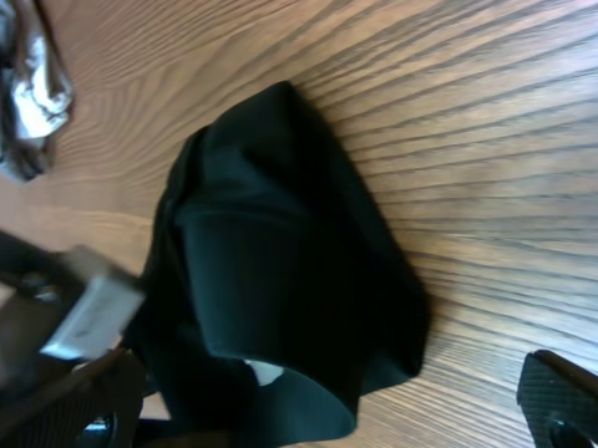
Is the spot at column 172, row 116 or the spot at column 31, row 332 the nearer one? Reply in plain English.
the spot at column 31, row 332
The spot at column 555, row 250 vs the spot at column 102, row 76: is the first one nearer the camera? Reply YES or NO.
YES.
Tell me if the spot at column 77, row 413 is farther away than the spot at column 588, row 179. Reply YES or NO.
NO.
Distance of the spot at column 14, row 408 from the lens in cm? Reply in plain English.
The camera is 6.8 cm from the spot at column 14, row 408.
